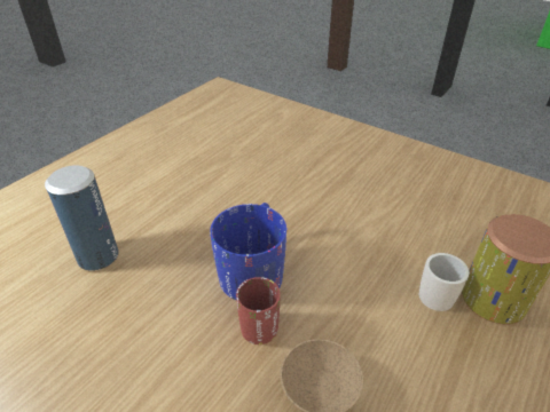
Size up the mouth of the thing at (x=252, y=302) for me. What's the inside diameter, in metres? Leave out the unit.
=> 0.04
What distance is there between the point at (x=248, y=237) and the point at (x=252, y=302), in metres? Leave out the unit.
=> 0.10
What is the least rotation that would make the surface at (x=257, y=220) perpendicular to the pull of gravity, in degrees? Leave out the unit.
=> 88
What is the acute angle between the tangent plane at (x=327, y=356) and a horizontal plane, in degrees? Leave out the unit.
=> 45
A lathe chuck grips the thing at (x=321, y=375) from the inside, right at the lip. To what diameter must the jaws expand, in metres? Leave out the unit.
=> 0.08
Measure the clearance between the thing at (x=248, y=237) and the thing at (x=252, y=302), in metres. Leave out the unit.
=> 0.01
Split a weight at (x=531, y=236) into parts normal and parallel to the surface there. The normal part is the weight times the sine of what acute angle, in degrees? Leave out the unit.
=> 90
